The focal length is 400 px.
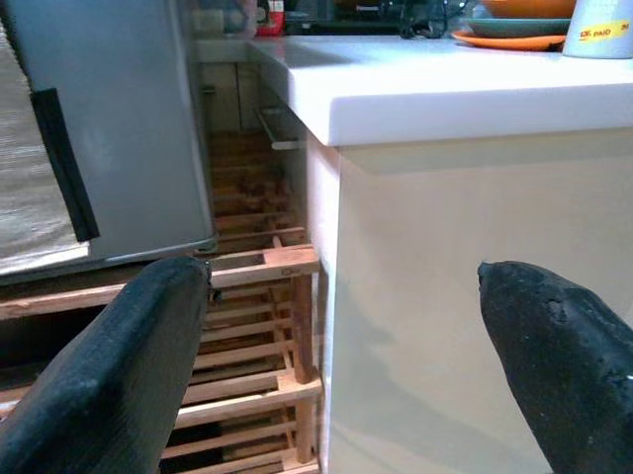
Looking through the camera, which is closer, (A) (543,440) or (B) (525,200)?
(A) (543,440)

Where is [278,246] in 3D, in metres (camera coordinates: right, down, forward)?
(-0.038, 0.017, 0.422)

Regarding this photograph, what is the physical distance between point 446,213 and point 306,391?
0.273 m

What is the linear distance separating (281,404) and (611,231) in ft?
1.393

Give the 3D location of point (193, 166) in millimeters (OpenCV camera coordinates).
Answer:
(-106, -55, 349)

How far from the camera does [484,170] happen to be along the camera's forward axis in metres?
0.351

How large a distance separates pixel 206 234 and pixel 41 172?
5.52 inches

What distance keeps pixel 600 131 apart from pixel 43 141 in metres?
0.462

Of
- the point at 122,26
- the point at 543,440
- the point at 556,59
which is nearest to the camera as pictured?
the point at 543,440

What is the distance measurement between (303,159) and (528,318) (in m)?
0.368

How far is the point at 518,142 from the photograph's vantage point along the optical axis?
0.343 metres

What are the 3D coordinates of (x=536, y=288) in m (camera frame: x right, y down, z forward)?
(0.043, 0.012, 0.078)

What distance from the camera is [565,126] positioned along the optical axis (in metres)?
0.329

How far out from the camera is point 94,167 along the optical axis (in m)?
0.317

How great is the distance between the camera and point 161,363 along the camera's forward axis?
71 mm

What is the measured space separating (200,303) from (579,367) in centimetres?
7.5

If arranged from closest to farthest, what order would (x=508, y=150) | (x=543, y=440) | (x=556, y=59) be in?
(x=543, y=440) → (x=508, y=150) → (x=556, y=59)

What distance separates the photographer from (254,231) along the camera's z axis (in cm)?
46.3

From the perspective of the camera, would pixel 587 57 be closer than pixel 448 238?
No

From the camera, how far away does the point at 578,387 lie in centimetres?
6.5

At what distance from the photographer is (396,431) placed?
1.745 feet

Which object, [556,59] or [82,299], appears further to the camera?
[556,59]

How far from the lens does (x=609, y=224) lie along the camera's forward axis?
1.390 ft
